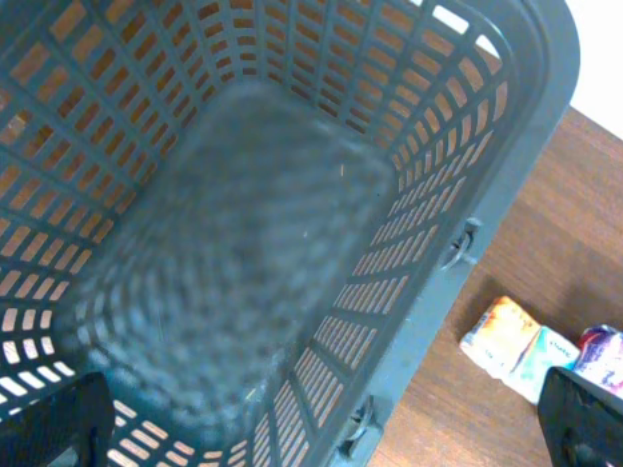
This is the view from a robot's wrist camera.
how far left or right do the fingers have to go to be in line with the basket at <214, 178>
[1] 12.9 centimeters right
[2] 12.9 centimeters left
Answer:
[2] 12.9 centimeters left
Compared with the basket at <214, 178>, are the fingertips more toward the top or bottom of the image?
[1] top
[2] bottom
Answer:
[2] bottom
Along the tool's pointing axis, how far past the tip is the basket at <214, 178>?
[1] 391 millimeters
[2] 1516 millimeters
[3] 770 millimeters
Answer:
[1] 391 millimeters
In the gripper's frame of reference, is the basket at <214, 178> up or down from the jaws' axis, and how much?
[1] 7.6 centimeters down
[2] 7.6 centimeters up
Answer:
[1] 7.6 centimeters down
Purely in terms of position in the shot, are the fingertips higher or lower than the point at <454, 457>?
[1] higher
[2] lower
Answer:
[1] higher
